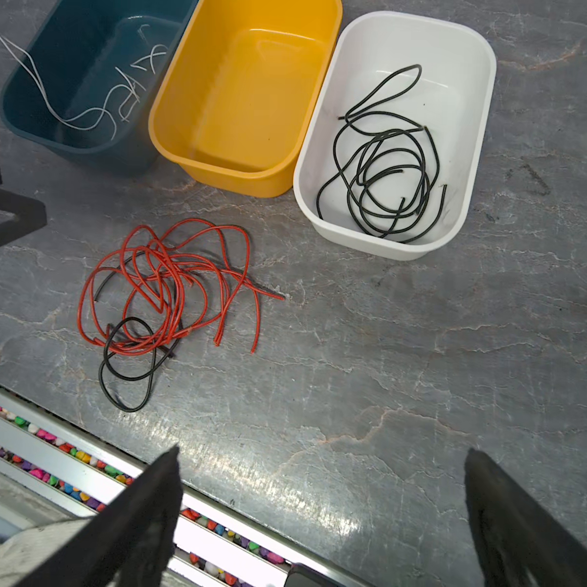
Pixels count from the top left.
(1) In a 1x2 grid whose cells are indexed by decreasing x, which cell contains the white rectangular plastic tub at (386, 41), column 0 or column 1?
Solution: Column 0.
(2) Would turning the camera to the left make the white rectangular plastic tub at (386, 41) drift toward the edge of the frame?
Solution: Yes.
